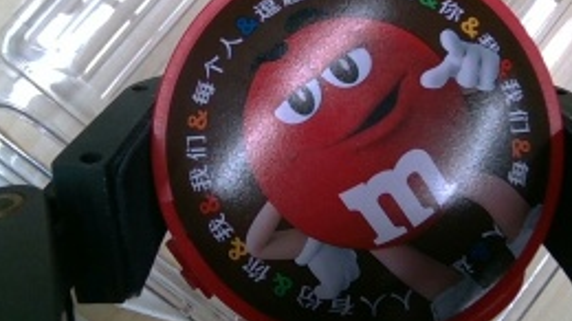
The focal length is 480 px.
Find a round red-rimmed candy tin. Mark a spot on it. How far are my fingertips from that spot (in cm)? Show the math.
Where the fingertips would meet: at (355, 116), depth ≈ 11.2 cm
Round red-rimmed candy tin: at (359, 117), depth ≈ 7.4 cm
Forward = object depth - fingertip depth = 7.4 - 11.2 = -3.8 cm
Right of the fingertips ≈ -0.3 cm
Down from the fingertips ≈ 0.0 cm
Distance = √(forward² + right² + down²) = √((-3.8)² + (-0.3)² + 0.0²) = 3.8 cm
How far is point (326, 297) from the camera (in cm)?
7.5
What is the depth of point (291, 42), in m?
0.07
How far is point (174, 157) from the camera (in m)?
0.08
